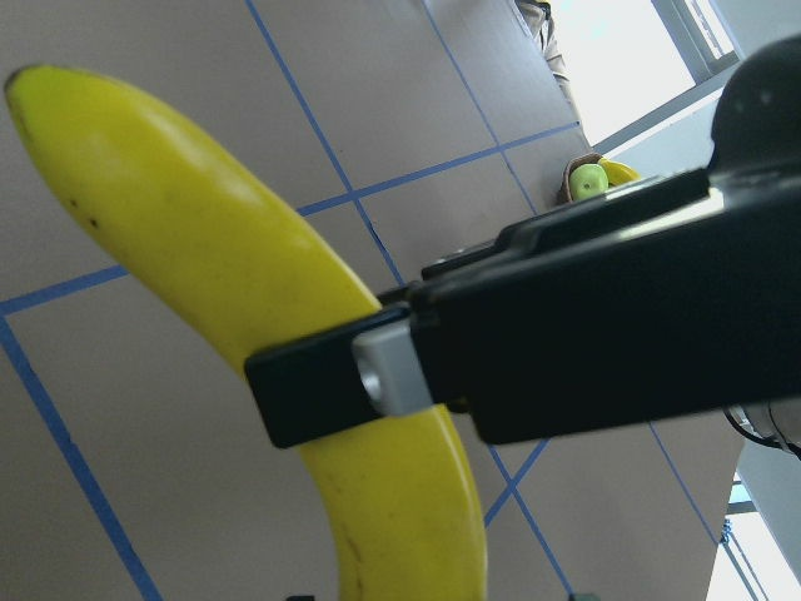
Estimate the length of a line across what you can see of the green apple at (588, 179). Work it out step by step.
True span ≈ 6.9 cm
Endpoints: (570, 186), (606, 174)
Span in the image = √((606 − 570)² + (186 − 174)²) = 38 px
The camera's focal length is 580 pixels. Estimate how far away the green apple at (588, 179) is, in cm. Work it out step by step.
Distance = focal length × true span / span in the image = 580 × 6.9 / 38 = 105.3 cm
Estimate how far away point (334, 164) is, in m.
0.687
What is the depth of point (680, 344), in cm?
8.5
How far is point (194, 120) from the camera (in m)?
0.568
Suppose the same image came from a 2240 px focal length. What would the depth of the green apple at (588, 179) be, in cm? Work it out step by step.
Distance = focal length × true span / span in the image = 2240 × 6.9 / 38 = 406.7 cm
